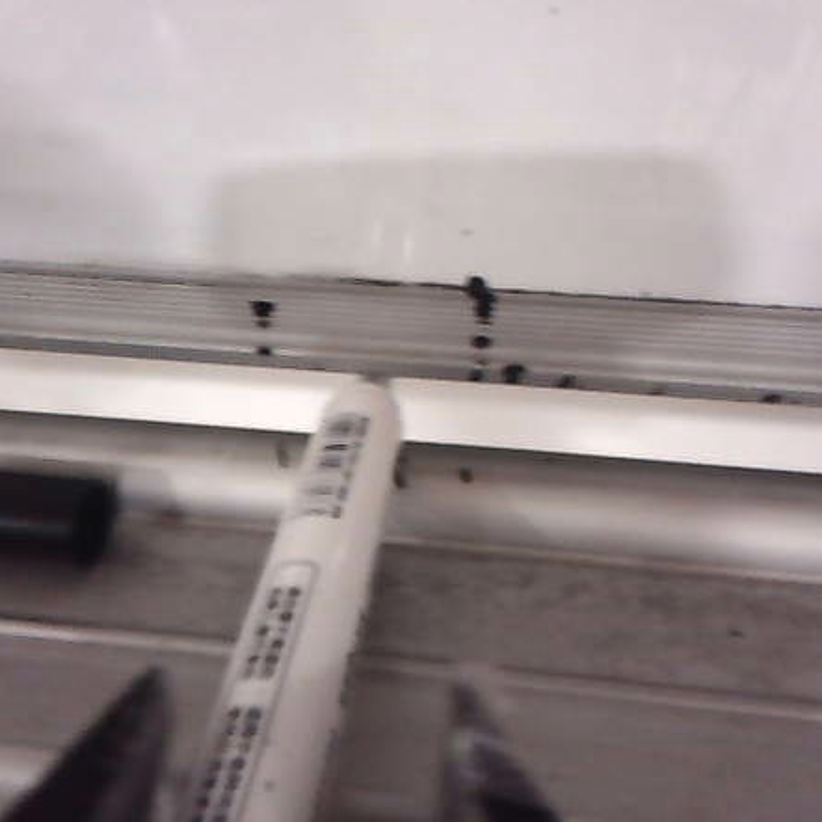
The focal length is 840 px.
I want to know the distance between the gripper fingertips and the white marker. (in metres) -> 0.028 metres
